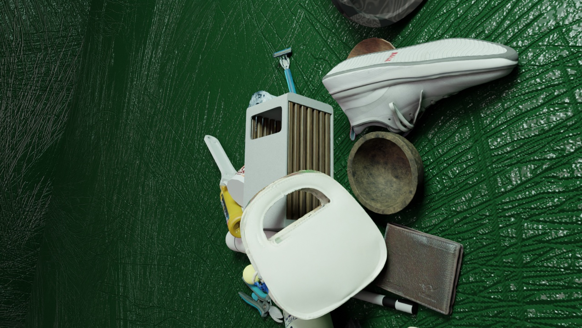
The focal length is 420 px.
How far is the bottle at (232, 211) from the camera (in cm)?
89.2
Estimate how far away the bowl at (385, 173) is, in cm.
62.4
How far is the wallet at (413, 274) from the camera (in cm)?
59.1
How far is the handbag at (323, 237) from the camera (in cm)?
63.4
